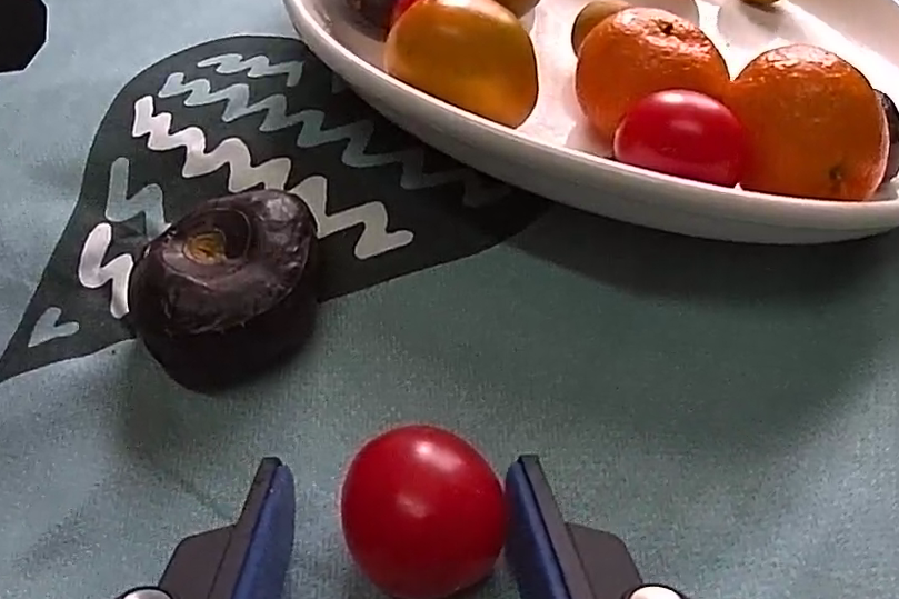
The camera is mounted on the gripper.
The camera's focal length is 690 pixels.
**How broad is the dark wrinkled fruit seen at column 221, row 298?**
4.3 cm

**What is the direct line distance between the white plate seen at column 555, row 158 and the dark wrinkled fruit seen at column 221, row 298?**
7.3 cm

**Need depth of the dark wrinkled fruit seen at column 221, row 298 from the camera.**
13.5 cm

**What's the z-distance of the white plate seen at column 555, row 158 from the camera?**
13.5 cm

